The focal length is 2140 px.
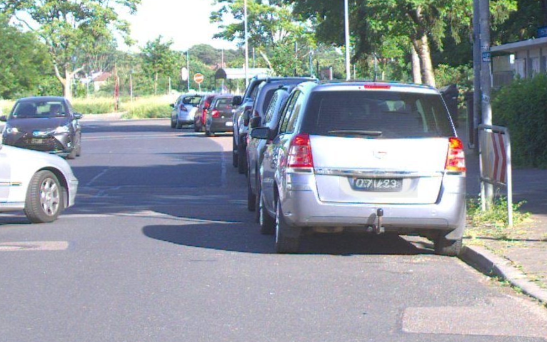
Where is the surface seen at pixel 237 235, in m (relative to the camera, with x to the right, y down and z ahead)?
(-0.32, 0.58, 19.50)

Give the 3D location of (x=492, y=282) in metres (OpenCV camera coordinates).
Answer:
(1.57, 0.80, 15.34)

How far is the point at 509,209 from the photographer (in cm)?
2227

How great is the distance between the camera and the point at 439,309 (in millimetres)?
13405

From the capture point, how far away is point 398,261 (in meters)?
17.2

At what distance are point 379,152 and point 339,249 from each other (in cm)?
141

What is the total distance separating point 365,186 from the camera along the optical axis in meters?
19.1

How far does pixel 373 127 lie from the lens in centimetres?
1909

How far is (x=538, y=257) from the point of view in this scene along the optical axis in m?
17.3

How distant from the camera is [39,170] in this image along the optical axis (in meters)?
24.8

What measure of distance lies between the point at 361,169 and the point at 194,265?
284cm

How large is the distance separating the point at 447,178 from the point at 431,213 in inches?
18.9

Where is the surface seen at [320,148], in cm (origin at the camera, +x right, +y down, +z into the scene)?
(42, -20, 1915)

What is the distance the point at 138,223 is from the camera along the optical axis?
2109 centimetres

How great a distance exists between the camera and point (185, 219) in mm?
22038
